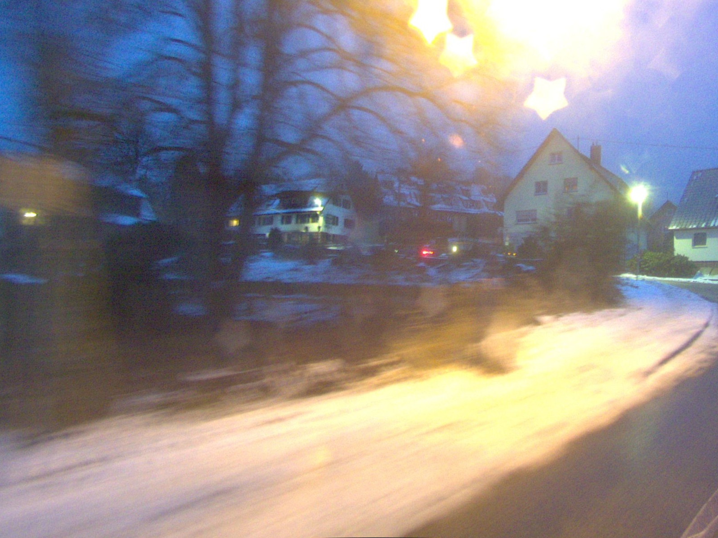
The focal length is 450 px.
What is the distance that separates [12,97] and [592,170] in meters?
45.0

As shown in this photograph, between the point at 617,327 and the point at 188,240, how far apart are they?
25.2 meters

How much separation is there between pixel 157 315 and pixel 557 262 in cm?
1291

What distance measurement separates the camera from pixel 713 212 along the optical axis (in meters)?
33.2

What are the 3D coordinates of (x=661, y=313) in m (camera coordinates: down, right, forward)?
(1.12, 7.93, 11.31)

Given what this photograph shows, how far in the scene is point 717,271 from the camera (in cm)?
3176

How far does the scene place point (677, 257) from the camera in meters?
33.1

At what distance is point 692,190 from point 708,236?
16.4ft

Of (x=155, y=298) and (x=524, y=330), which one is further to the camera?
(x=155, y=298)

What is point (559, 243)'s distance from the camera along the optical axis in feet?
42.0

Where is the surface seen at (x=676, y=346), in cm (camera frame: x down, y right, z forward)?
(121, 513, 699)

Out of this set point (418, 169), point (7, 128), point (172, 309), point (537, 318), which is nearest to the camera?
point (7, 128)

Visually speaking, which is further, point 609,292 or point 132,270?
point 132,270

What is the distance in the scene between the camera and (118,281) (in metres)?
15.0

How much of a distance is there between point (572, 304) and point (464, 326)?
4724 millimetres

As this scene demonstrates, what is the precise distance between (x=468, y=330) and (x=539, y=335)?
47.2 inches

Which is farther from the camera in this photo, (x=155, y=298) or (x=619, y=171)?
(x=619, y=171)

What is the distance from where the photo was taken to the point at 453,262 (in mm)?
21843

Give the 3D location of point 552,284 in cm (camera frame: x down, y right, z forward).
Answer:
(41, 517, 1166)

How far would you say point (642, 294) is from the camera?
588 inches

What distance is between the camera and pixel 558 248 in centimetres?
1349

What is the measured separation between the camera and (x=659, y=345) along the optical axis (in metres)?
6.93

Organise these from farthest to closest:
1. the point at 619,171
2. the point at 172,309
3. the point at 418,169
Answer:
the point at 619,171 > the point at 172,309 > the point at 418,169
